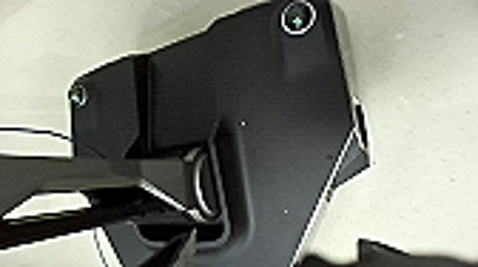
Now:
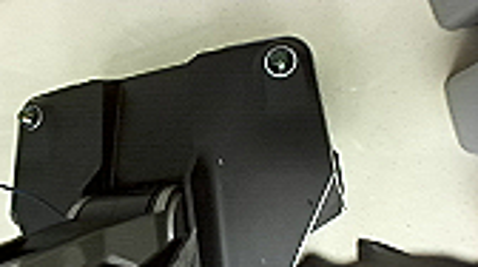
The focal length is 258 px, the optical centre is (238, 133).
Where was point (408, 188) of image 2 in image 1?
[452, 142]
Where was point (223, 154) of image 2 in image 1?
[245, 117]
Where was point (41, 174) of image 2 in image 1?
[93, 144]
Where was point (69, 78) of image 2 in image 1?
[106, 56]
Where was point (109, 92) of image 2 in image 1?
[140, 67]
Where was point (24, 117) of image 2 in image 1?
[72, 97]
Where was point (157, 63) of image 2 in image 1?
[184, 33]
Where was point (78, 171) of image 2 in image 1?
[122, 140]
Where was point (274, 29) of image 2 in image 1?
out of view
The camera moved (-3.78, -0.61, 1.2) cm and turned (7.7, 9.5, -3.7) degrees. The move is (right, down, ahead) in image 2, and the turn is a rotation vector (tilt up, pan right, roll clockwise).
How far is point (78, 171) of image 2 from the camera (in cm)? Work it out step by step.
In image 1: (122, 140)
Lens distortion: small
Corrected for the turn = (122, 140) rotated by (-7.7, -9.5, 3.7) degrees = (63, 168)
Parallax in x = 63 - 78 = -15 px
Pixels from centre = 63 - 238 = -175 px
Depth = (focal length * move right - pixels from centre * move ahead) / parallax = (258 * (-3.78) - (-175) * 1.2) / (-15) = (-975.24 - (-210)) / (-15) = -765.24 / (-15) = 51.0 cm
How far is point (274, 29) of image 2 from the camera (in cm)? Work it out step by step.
In image 1: out of view, so can't triangulate
Depth by eye ~ 72.8 cm
